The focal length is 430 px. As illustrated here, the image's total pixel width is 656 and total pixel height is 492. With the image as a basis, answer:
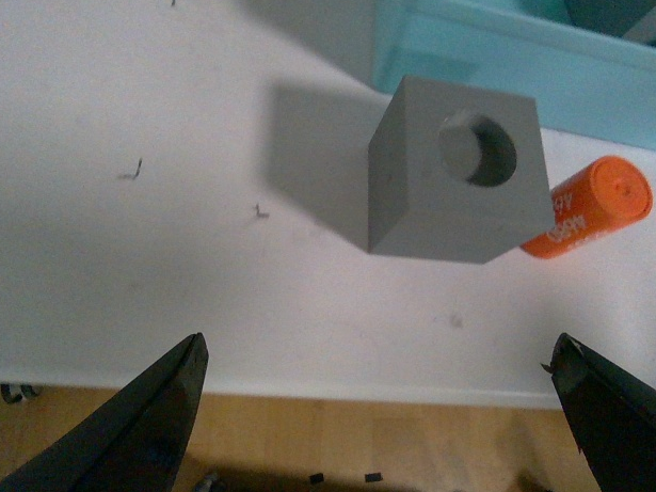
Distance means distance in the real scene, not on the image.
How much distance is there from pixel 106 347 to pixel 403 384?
18.3 cm

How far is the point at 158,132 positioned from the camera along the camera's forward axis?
0.987ft

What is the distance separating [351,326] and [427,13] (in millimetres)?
202

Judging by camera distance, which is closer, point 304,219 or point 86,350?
point 86,350

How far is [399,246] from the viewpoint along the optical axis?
0.909 feet

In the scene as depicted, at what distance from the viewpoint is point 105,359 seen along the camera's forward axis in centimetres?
24.6

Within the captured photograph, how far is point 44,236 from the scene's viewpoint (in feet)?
0.86

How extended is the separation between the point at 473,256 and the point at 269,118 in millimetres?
179

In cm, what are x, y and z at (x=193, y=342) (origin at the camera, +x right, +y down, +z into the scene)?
(-3.0, 2.1, 9.4)

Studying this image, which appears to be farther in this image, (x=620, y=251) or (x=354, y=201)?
(x=620, y=251)

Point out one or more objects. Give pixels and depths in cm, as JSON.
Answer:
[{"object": "recessed cube", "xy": [456, 174], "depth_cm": 25.5}, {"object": "cylinder", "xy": [589, 206], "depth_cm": 26.1}]

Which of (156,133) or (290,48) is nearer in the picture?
(156,133)

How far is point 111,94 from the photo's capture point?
30.4 centimetres

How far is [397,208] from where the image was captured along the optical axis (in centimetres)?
24.4

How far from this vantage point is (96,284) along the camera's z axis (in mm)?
259

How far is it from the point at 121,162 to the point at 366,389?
0.22 m

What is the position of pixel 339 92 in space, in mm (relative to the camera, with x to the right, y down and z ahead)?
(9, -123, 342)

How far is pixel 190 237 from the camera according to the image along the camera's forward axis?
0.28m
